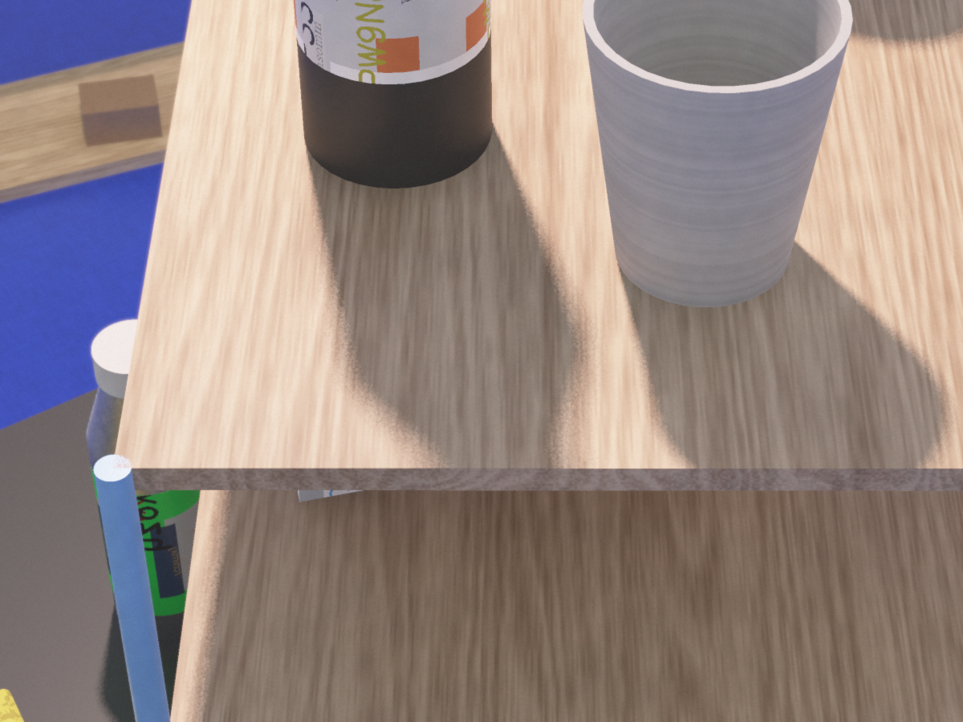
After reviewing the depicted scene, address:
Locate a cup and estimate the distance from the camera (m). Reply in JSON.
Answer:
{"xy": [710, 147], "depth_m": 0.679}

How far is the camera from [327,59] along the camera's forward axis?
747mm

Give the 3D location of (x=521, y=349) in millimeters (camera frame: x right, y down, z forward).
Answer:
(11, -3, 718)

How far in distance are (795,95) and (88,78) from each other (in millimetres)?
2199

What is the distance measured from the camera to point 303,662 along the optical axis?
81.2 cm

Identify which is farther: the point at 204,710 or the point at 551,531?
the point at 551,531

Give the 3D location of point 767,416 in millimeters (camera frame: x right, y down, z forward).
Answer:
(80, 16, 696)

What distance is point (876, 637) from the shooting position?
0.817m

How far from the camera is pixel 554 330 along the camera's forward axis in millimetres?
723

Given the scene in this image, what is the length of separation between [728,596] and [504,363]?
16.0 cm

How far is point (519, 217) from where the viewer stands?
761 millimetres

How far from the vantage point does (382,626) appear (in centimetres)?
82.3

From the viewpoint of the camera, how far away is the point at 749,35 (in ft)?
2.392

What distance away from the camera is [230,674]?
0.809 meters

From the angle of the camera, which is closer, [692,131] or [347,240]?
[692,131]

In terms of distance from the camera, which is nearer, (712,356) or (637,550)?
(712,356)

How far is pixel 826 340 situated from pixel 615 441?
0.244 ft

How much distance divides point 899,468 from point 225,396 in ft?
0.620
